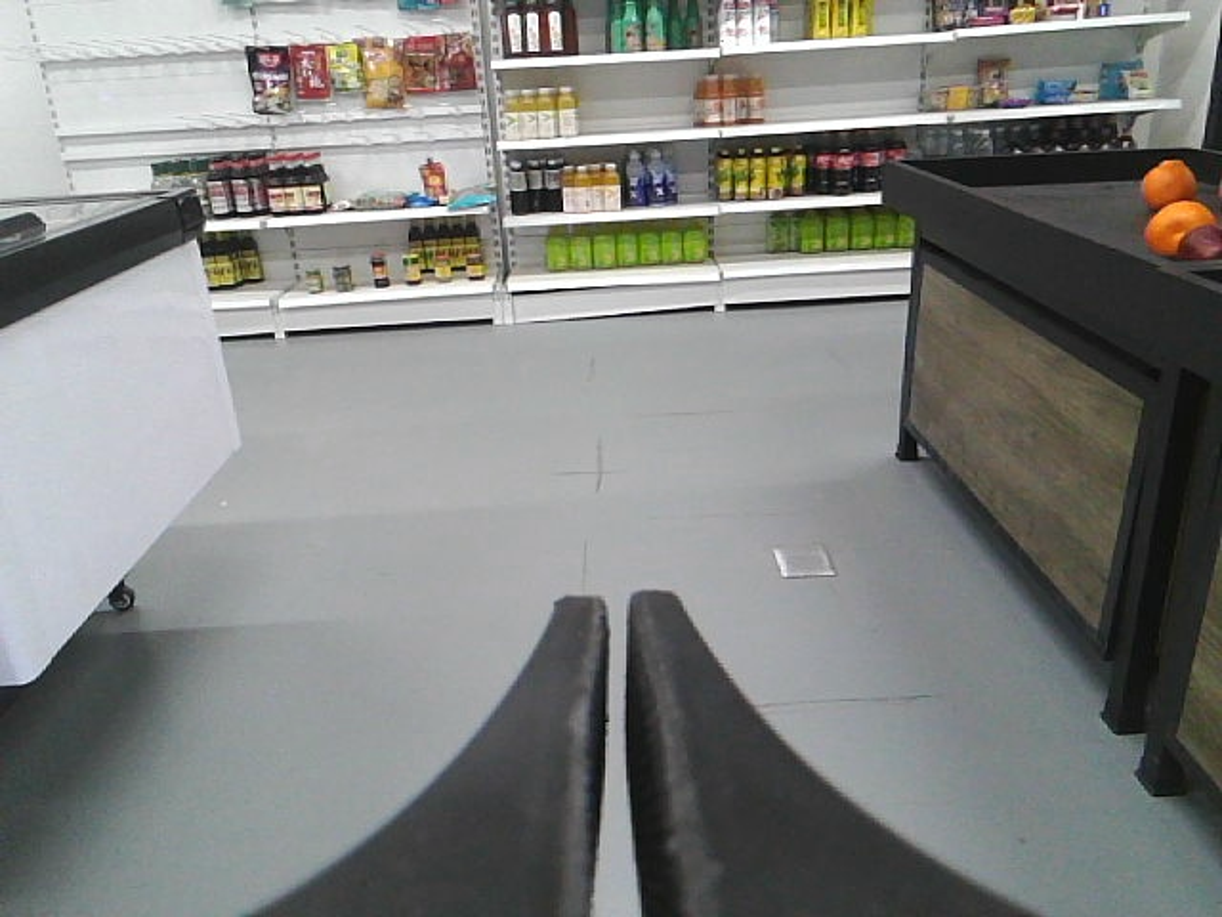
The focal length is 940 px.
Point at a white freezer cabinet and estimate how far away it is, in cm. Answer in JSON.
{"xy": [94, 440], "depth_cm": 138.7}
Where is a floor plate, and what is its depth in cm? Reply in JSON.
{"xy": [804, 560], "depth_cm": 202.3}
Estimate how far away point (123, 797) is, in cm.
147.4
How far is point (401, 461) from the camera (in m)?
2.667
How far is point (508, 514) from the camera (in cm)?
231.0
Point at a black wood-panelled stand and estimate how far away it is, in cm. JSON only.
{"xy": [1014, 421], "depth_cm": 176.2}
